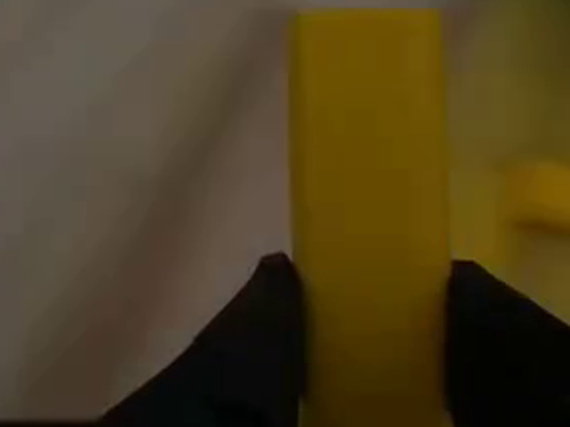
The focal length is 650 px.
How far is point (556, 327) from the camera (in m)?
0.080
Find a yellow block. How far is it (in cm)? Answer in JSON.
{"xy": [367, 119], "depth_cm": 9.5}
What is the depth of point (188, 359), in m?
0.072
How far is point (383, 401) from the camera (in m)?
0.092
